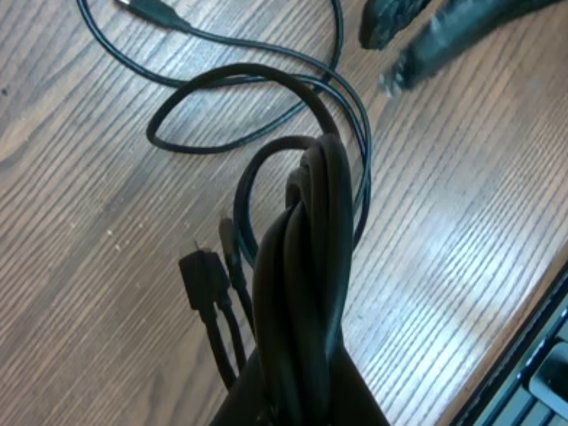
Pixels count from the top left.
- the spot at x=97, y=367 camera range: 315 mm
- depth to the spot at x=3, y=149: 291 mm
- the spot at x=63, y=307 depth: 307 mm
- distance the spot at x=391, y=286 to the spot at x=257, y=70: 174 mm
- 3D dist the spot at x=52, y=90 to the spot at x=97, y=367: 177 mm
